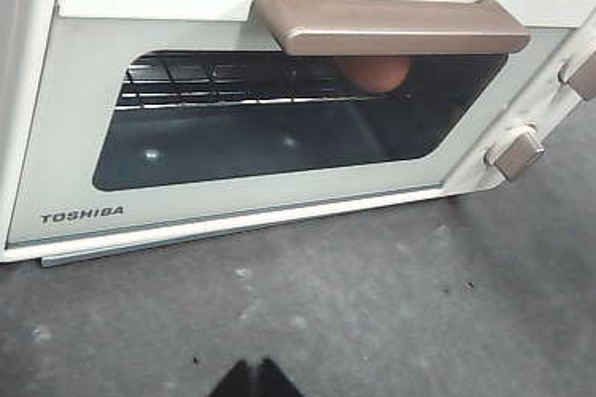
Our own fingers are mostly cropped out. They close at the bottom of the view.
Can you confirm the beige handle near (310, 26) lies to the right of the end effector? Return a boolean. true
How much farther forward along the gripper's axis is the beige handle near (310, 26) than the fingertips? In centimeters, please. ~16.4 centimetres
